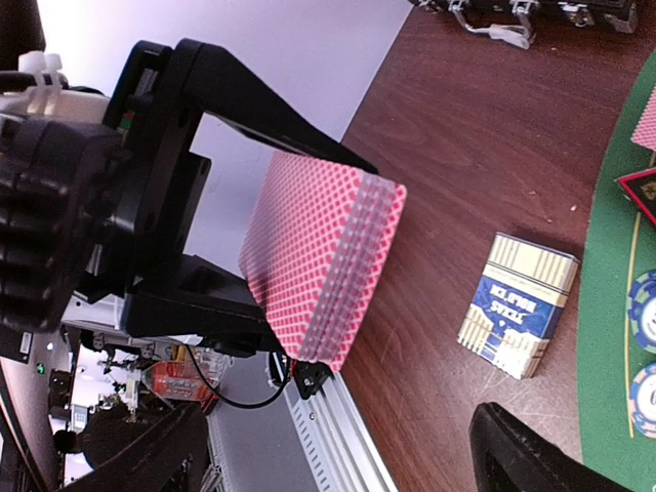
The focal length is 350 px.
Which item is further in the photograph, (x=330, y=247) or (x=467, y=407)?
(x=467, y=407)

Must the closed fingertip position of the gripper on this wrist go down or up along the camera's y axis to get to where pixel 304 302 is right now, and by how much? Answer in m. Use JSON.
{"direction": "up", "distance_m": 0.036}

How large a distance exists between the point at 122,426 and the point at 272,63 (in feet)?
9.032

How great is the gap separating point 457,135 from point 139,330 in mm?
320

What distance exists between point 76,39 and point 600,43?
2.059 feet

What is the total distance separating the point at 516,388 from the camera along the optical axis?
21.8 cm

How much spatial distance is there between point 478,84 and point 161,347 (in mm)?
906

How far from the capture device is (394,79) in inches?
17.20

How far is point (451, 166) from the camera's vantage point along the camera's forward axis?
322 millimetres

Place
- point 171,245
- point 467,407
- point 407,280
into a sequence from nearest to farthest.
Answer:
point 171,245 < point 467,407 < point 407,280

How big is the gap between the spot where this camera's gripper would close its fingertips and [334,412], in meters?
0.327

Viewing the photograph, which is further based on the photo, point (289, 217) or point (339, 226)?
point (289, 217)

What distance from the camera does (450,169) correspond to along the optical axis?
1.060 ft

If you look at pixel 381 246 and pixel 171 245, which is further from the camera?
pixel 171 245

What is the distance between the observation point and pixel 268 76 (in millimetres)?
482

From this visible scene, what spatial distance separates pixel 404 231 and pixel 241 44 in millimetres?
360

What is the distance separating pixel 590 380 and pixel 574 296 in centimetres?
5.9

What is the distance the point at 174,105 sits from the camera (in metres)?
0.099

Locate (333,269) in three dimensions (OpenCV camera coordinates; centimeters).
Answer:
(0.0, 0.7, 10.0)

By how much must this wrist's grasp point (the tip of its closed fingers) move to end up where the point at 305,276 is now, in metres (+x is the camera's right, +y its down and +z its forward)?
(-0.010, -0.044, 0.018)

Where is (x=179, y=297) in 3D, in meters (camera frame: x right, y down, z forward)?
(-0.057, 0.020, 0.121)

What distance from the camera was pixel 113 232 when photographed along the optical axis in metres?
0.109

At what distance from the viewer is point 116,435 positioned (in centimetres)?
194.2

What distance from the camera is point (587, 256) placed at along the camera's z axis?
0.193 metres

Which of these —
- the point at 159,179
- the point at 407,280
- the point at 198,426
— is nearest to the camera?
the point at 198,426

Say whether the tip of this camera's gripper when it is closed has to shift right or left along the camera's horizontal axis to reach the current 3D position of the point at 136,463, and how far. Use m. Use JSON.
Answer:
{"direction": "left", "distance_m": 0.045}

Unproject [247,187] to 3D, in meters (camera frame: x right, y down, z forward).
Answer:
(-0.144, -0.095, 0.571)
